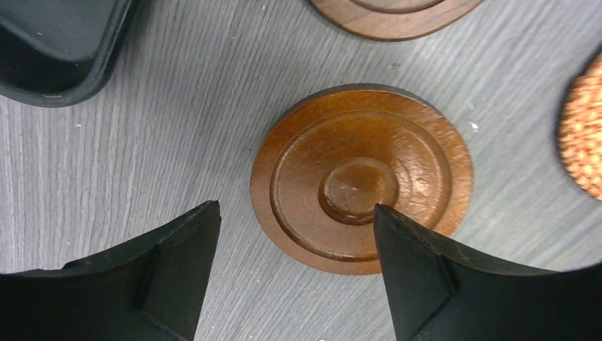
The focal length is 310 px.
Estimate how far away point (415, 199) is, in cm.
15.7
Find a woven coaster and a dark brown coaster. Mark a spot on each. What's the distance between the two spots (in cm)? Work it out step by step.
Woven coaster: pixel (580, 138), depth ≈ 13.8 cm
Dark brown coaster: pixel (364, 148), depth ≈ 14.6 cm
Offset across the image ≈ 9.7 cm
Depth offset = 14.6 − 13.8 = 0.8 cm
Straight-line distance = √(offset across the image² + depth offset²) = √(9.7² + 0.8²) = 9.7 cm
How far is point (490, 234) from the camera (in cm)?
17.3
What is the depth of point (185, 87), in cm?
14.5
